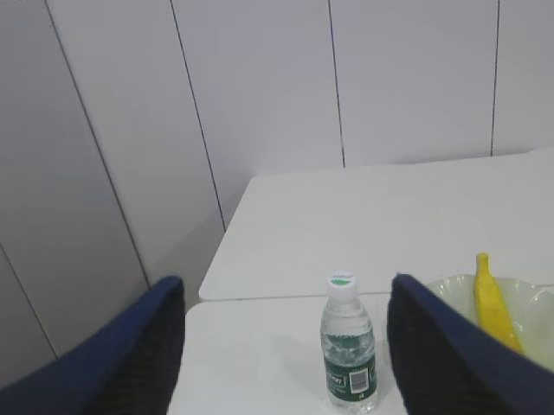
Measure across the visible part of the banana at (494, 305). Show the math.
Physical size ~ 4.0 cm
Opposite edges: (477, 312), (505, 302)
Apparent size = sqrt((505 - 477)**2 + (312 - 302)**2) = 30 px
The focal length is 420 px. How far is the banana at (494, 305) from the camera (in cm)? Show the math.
Depth = focal length * physical size / apparent size = 420 * 4.0 / 30 = 56.0 cm
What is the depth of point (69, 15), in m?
1.135
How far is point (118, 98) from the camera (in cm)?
121.9
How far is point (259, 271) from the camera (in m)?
0.808
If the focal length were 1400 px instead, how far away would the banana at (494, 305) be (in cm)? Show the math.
Depth = focal length * physical size / apparent size = 1400 * 4.0 / 30 = 186.7 cm
